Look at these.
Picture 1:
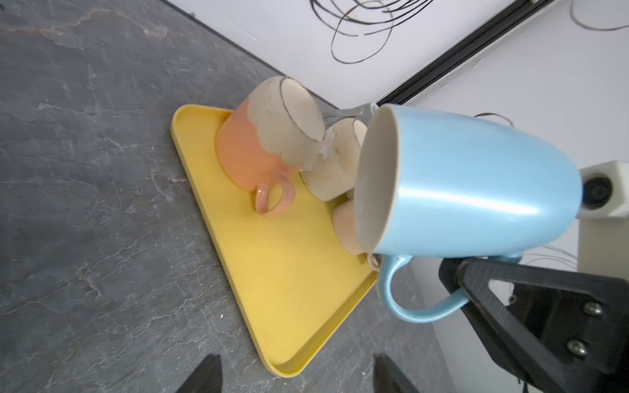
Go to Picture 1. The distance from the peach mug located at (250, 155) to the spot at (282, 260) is 4.5 inches.
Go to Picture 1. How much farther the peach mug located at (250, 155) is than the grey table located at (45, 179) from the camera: 3.9 inches.
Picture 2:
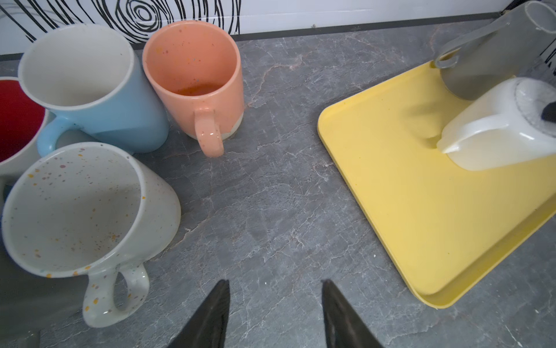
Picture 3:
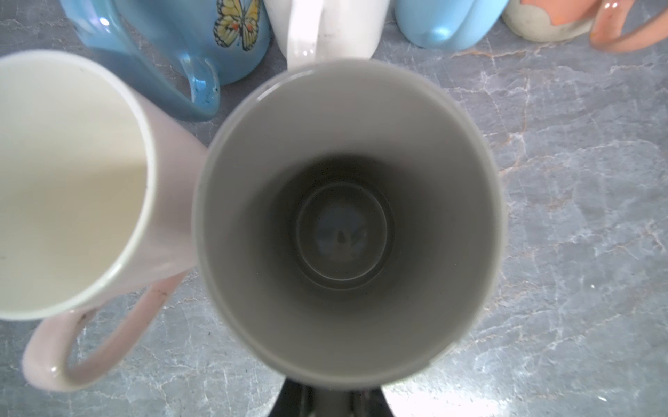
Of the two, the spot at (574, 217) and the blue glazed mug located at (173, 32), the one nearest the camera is the blue glazed mug located at (173, 32).
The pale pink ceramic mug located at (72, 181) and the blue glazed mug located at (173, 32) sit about 3.5 inches from each other.
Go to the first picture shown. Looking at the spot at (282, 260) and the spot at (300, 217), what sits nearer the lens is the spot at (282, 260).
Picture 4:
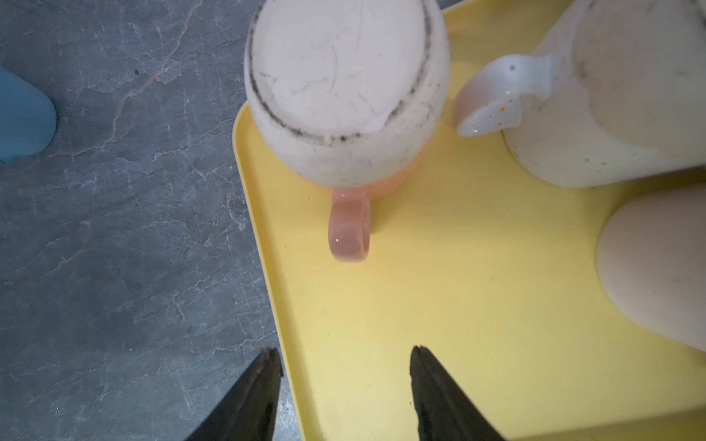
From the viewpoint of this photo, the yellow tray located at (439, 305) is 6.5 inches away.
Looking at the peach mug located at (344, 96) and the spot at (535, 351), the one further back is the spot at (535, 351).
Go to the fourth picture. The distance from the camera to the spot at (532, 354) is 6.1 inches.
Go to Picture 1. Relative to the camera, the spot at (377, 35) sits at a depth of 20.9 inches.
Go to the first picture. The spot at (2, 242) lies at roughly 5.4 inches from the camera.
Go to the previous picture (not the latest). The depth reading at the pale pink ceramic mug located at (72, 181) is 4.5 inches.
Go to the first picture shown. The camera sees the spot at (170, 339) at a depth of 7.1 inches.
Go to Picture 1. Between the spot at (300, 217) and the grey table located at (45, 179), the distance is 9.7 inches.
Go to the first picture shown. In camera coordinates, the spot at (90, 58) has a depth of 8.8 inches.
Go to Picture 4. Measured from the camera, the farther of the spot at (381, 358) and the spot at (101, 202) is the spot at (101, 202).
